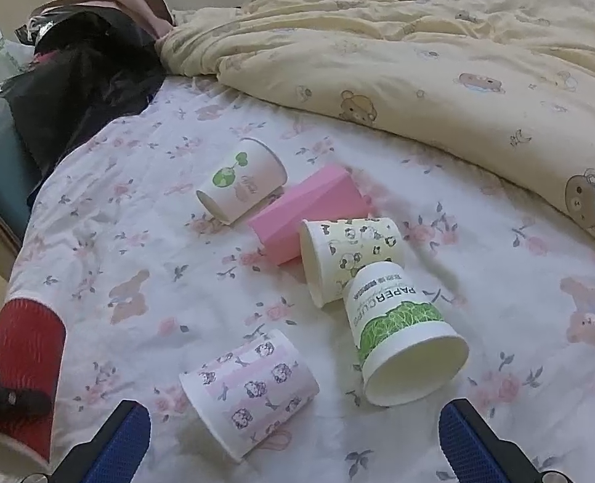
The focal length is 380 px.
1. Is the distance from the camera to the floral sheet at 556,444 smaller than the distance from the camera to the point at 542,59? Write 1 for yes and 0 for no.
1
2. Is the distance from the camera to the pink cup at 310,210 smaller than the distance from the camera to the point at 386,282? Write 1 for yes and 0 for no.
0
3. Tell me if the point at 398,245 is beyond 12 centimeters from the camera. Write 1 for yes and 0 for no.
1
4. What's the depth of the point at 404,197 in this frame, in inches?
13.7
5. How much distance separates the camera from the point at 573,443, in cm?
17.0
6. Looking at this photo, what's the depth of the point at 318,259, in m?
0.264
